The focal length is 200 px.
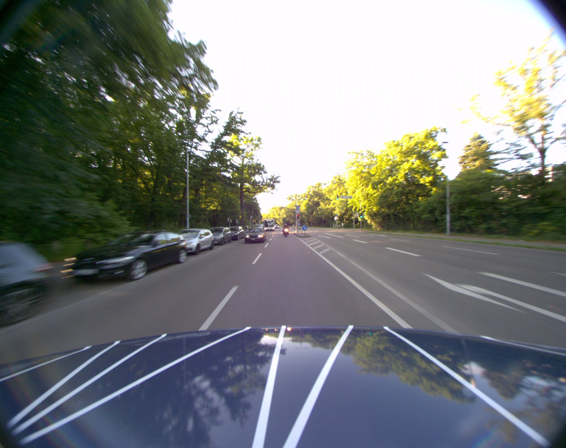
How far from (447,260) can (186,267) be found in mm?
10561

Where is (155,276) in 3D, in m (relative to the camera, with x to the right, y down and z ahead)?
(-4.54, 1.77, 7.00)

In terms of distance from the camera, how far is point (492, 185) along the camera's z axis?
50.7ft

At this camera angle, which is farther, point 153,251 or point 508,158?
point 508,158

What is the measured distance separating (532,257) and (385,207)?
85.2 ft

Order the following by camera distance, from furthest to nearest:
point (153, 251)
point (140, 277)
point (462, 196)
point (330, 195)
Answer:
point (330, 195)
point (462, 196)
point (153, 251)
point (140, 277)

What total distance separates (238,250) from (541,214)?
2118 centimetres

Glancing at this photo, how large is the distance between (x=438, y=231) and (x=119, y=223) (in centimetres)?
2707

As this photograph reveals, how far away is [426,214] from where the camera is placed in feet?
70.1

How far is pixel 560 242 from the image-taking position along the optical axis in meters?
11.0

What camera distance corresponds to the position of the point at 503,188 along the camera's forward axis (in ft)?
51.0

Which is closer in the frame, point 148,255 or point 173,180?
point 148,255

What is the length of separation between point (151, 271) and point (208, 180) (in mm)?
18955

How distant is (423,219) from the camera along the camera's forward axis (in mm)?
23109

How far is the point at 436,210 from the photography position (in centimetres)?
2065

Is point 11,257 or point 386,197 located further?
point 386,197

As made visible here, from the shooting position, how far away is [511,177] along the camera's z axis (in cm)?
1586

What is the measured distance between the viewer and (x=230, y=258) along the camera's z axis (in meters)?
10.1

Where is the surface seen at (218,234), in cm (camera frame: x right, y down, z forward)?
(-538, 70, 1628)

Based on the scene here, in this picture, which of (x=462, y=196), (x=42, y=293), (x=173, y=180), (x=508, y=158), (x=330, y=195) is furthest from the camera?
(x=330, y=195)

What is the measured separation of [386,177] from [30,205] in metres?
32.4

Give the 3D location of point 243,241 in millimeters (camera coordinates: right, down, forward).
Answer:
(-4143, 1583, 20112)

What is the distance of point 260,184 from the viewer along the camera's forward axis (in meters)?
34.4
